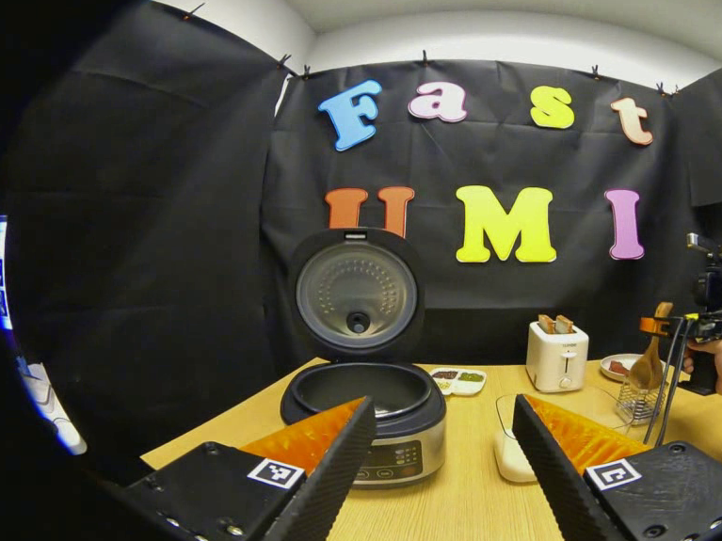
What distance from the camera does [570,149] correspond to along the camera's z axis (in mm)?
818

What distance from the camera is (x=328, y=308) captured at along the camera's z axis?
0.497m

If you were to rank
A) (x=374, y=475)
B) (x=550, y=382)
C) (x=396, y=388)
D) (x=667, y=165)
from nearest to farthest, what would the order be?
(x=374, y=475), (x=396, y=388), (x=550, y=382), (x=667, y=165)

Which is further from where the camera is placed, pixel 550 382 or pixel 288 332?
pixel 288 332

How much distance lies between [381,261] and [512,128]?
86.2cm

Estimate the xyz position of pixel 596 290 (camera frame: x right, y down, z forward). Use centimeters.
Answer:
(78.3, 8.0, 78.4)

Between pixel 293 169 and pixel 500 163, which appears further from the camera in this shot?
pixel 293 169

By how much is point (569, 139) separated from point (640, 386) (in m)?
0.993

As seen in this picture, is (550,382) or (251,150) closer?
(550,382)

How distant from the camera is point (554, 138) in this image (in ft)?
2.731

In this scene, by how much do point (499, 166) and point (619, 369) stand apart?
85.1cm

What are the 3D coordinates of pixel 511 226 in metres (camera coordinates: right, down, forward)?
(0.490, -0.171, 0.890)

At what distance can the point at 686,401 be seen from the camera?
0.286 metres

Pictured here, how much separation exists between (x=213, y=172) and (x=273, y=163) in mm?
276

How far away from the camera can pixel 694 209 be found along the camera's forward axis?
1.946 feet

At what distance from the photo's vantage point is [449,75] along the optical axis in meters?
0.945

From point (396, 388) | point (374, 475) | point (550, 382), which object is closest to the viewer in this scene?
point (374, 475)

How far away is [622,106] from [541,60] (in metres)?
0.434

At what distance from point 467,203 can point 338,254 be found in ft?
2.118

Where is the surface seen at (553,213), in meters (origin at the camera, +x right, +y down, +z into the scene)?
(0.638, -0.229, 0.844)

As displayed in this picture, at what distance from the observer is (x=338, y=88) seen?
106.6 cm

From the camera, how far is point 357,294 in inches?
19.49

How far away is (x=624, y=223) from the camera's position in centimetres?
73.5
